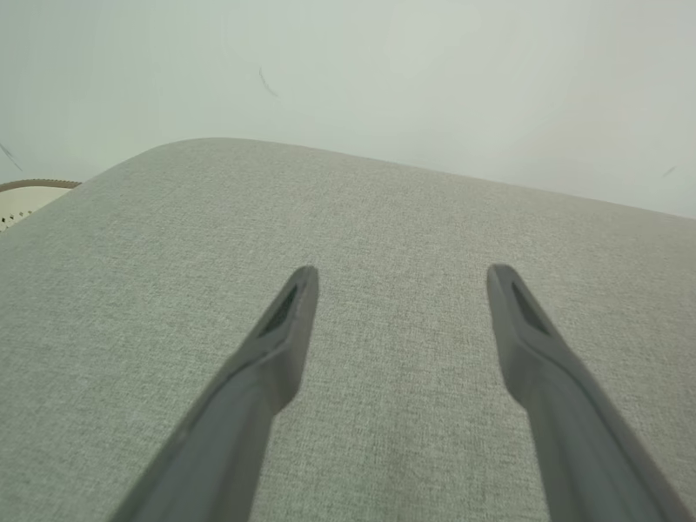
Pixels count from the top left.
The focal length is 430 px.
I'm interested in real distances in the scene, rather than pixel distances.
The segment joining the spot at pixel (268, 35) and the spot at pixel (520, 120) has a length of 344 mm.
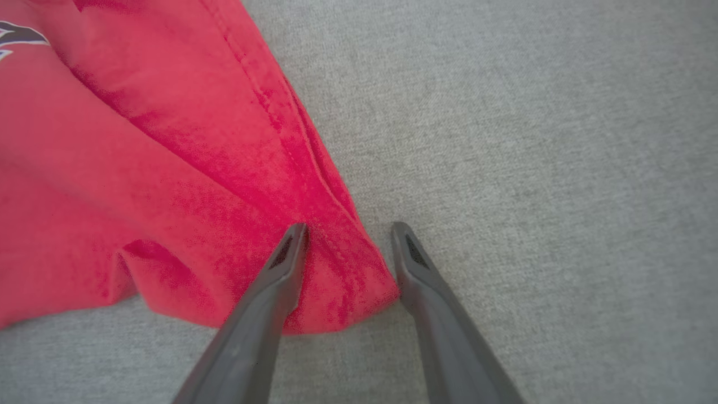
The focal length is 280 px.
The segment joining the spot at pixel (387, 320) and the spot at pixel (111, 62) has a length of 186 mm.
